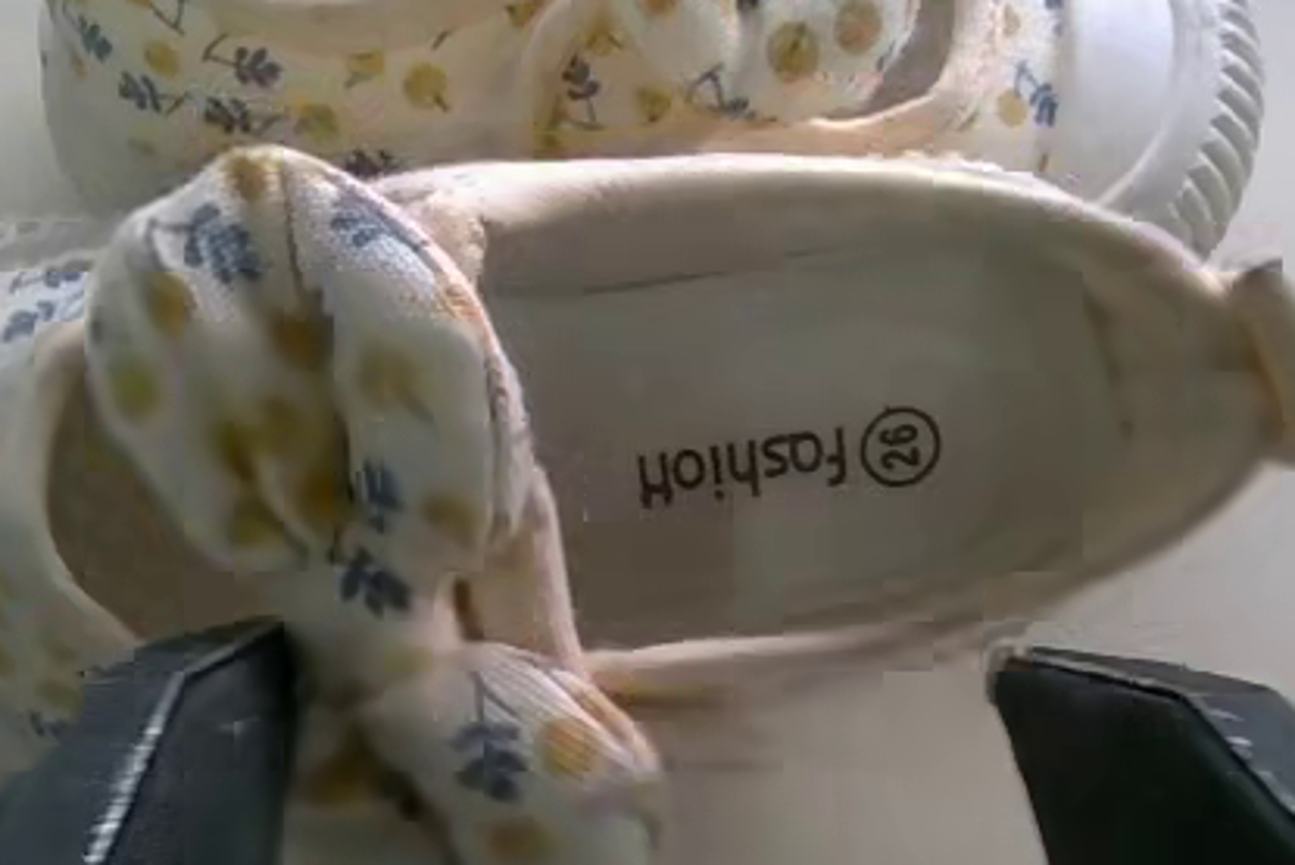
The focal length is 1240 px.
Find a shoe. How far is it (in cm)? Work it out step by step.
Pixel: (1065, 42)
Edge pixels: (45, 21), (1258, 73)
Apparent size = √((1258 - 45)² + (73 - 21)²) = 1214 px
True size ≈ 15.4 cm
Depth = focal length × true size / apparent size = 1240 × 15.4 / 1214 = 15.7 cm
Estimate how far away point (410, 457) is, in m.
0.091
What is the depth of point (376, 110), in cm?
14.0
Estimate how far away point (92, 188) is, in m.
0.155
